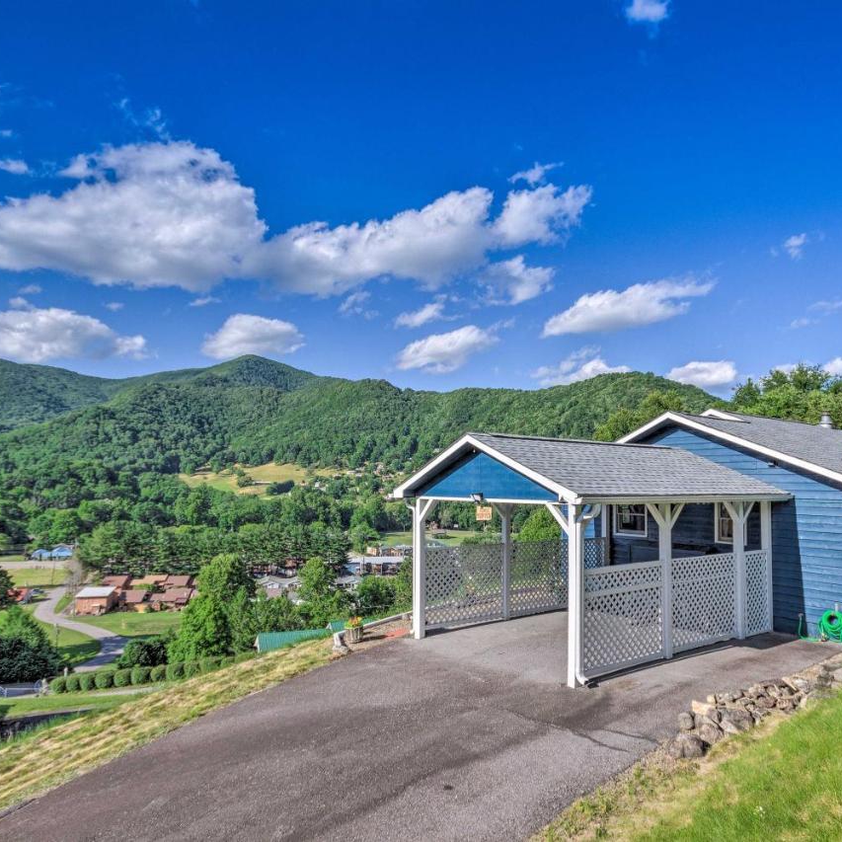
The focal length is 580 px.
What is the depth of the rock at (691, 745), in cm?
545.7
